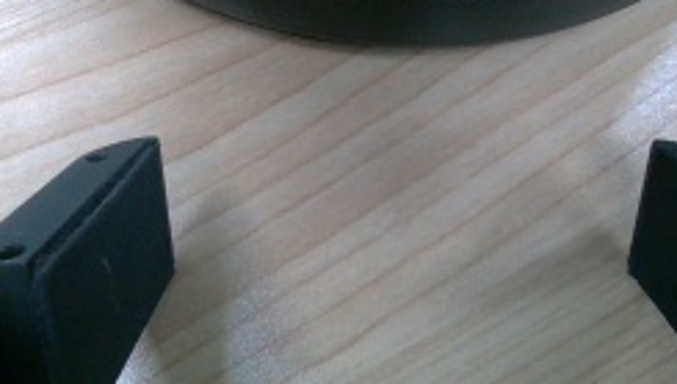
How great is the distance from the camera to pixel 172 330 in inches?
4.19

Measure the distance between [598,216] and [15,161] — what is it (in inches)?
4.46

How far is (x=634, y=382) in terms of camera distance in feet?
0.327

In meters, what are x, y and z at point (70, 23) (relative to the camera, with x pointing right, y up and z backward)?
(-0.058, 0.037, -0.133)

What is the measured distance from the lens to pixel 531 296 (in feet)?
0.349

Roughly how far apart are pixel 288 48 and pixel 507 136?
0.050 m

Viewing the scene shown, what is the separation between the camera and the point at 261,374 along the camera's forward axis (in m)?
0.103

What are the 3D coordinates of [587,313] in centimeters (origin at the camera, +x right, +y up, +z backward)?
(4.4, -2.2, -10.5)

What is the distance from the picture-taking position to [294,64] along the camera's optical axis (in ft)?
0.419

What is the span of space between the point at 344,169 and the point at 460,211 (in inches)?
0.94

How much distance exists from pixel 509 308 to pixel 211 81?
0.245 feet

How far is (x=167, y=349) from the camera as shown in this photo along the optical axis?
10.5 centimetres

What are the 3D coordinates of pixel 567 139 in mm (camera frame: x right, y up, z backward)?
(46, 11, -118)

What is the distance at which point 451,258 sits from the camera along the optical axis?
0.360 ft

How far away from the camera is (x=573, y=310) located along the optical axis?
4.13 inches

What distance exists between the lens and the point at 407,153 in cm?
11.9

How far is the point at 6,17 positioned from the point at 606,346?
0.140 metres

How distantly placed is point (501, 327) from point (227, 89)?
0.072m
